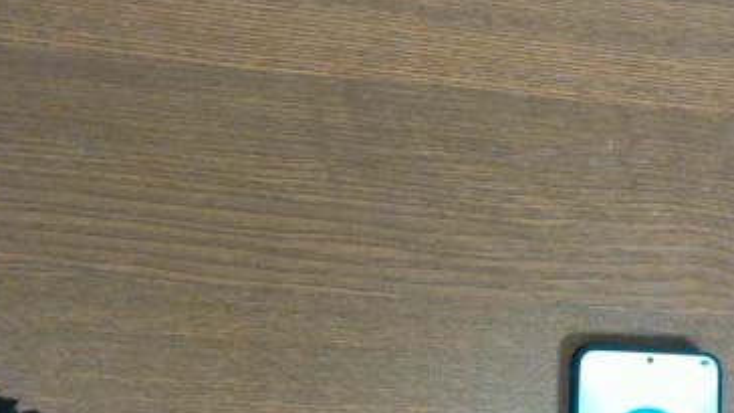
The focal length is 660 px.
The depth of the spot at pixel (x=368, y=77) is 33cm.
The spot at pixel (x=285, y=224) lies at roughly 32cm from the camera.
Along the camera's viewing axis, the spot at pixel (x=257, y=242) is 31cm out.
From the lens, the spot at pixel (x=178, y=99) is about 32cm away.
